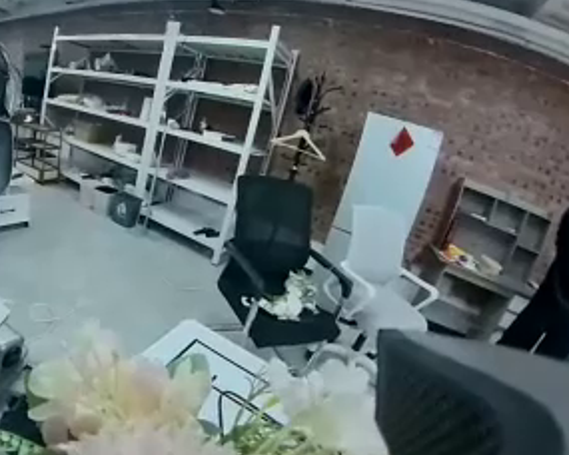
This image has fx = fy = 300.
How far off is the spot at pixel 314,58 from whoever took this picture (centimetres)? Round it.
263 centimetres.

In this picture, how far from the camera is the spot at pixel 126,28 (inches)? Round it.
115 inches.

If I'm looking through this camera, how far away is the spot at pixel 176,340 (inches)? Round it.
21 inches.

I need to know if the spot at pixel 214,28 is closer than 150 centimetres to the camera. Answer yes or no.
No.

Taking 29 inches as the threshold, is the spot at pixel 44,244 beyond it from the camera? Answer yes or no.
Yes.

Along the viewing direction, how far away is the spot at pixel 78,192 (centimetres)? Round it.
285 centimetres.

